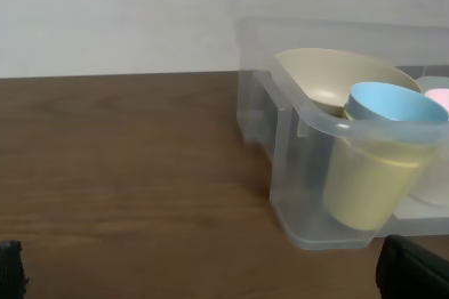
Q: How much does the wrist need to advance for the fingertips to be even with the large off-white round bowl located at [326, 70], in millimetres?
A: 385
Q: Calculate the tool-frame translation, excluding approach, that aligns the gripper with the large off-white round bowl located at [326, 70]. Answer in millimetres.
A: 170 right and 72 down
